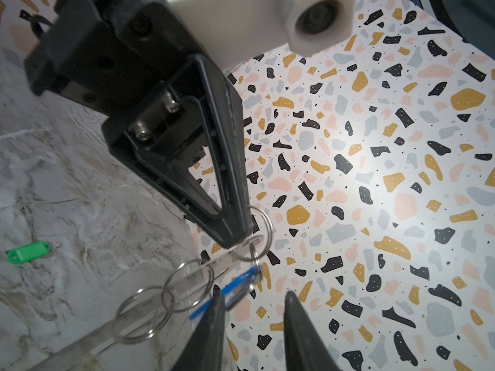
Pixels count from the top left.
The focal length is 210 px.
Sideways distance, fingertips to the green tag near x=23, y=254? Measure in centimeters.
32.9 centimeters left.
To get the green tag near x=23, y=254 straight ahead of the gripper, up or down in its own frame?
Move the gripper down.
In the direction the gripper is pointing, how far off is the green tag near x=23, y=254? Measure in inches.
6.5 inches along the approach axis.
